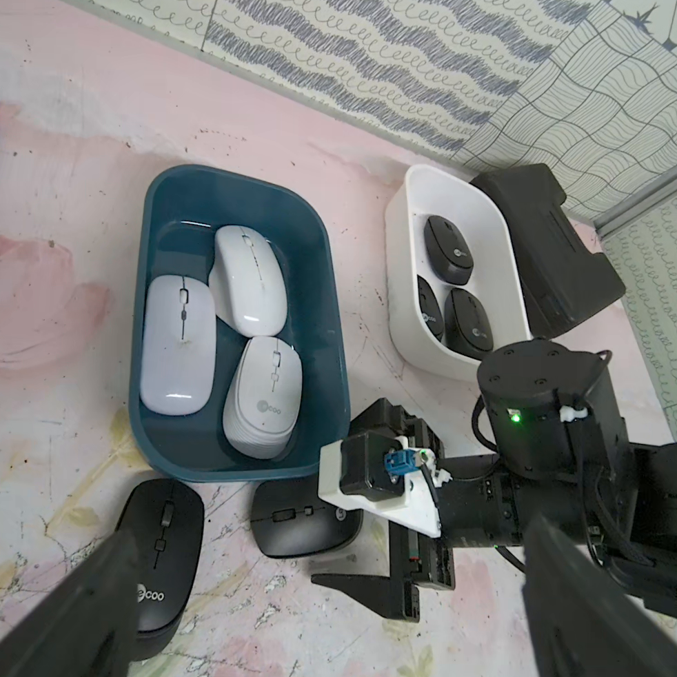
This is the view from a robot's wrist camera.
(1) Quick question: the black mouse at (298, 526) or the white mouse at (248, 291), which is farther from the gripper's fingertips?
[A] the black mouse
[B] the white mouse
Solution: [B]
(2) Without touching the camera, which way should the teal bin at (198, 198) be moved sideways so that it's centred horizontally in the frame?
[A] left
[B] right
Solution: [B]
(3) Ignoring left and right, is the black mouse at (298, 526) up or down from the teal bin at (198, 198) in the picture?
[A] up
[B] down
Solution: [B]
